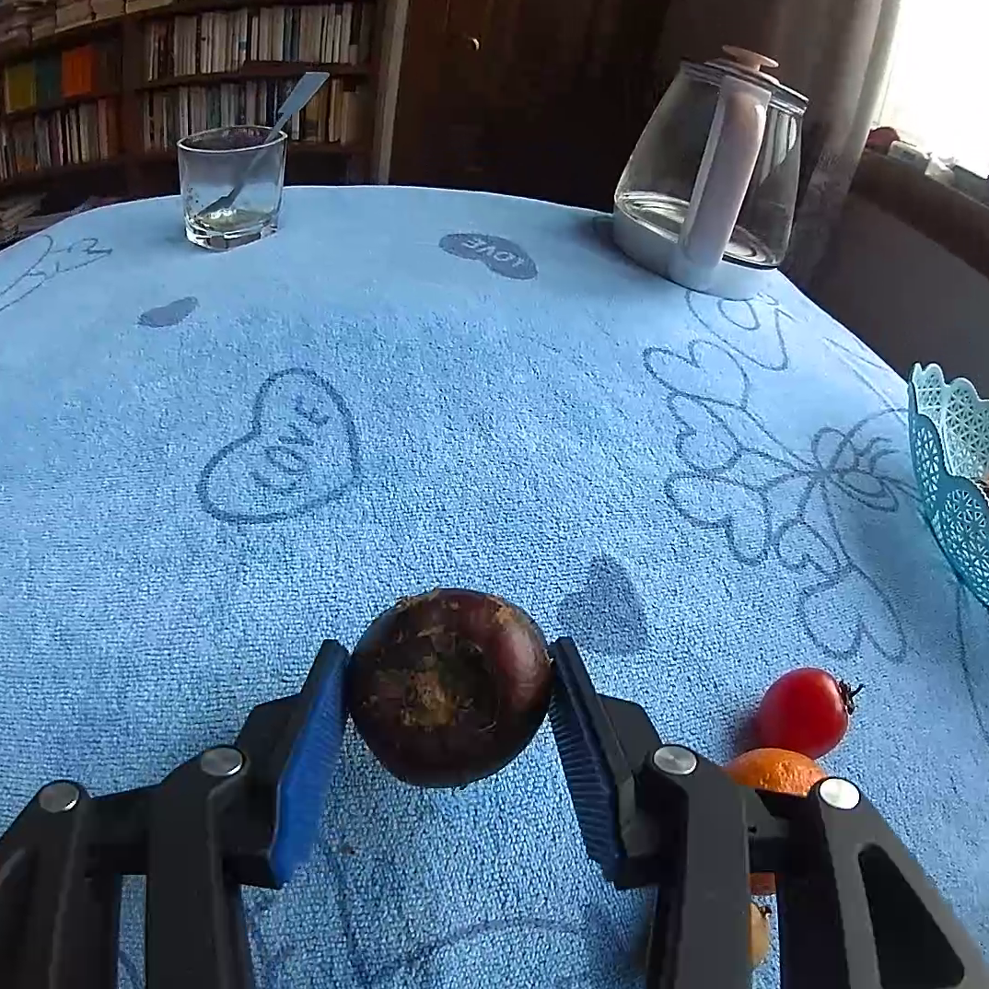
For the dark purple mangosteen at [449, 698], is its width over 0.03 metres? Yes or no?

Yes.

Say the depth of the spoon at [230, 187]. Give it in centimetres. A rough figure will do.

About 31 centimetres from the camera.

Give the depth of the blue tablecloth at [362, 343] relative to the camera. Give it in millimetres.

I'd say 256 millimetres.

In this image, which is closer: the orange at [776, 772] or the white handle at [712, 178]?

Closer: the orange

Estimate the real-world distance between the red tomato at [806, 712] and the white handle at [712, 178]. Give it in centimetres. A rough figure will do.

My estimate is 32 centimetres.

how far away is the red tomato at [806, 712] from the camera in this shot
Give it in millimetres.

131 millimetres, roughly.

